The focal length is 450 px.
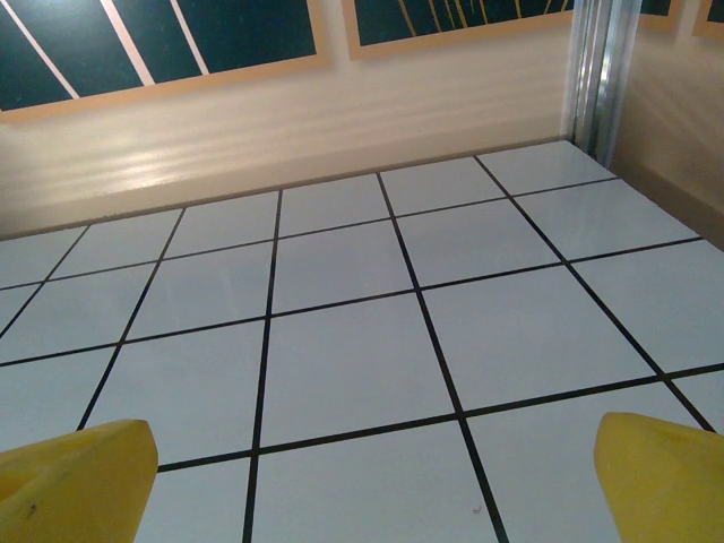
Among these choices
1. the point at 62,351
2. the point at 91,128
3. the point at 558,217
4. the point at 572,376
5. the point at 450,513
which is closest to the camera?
the point at 450,513

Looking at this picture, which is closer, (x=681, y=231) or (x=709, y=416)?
(x=709, y=416)

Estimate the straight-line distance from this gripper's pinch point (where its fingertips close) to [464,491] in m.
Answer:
0.115

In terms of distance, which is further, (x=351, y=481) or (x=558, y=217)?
(x=558, y=217)

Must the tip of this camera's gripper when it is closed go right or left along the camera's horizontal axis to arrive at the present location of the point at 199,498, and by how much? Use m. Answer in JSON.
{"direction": "left", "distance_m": 0.075}

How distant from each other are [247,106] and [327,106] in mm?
79

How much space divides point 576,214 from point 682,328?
0.130m

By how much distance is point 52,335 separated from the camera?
31.3 cm

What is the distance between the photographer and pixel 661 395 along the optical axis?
0.208m

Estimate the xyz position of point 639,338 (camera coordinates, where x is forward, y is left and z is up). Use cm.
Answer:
(23.7, -14.9, -3.3)

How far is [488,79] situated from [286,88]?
0.666 feet

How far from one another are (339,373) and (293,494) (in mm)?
70

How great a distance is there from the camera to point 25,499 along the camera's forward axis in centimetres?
6.3

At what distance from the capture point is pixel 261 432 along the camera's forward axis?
0.730 feet

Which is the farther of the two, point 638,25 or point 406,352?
point 638,25

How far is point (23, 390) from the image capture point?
27.1cm

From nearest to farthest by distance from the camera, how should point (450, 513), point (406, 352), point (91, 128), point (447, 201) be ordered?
point (450, 513), point (406, 352), point (447, 201), point (91, 128)

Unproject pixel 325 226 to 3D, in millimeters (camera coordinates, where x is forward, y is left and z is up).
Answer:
(382, 31, 42)

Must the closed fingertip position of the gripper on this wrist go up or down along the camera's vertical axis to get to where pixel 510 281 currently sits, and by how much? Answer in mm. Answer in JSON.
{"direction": "up", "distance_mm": 31}

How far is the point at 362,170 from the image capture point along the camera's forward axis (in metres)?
0.484

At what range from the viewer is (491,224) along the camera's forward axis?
349 millimetres

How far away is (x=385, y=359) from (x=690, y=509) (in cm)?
18.8

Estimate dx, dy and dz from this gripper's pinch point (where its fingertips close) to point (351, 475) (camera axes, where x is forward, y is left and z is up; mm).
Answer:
(104, 7, -54)

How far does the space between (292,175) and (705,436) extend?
1.464 ft

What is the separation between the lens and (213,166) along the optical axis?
467 mm

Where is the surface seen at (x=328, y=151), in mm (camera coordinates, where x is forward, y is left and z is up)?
(471, 35, 132)

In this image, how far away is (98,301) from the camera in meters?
0.339
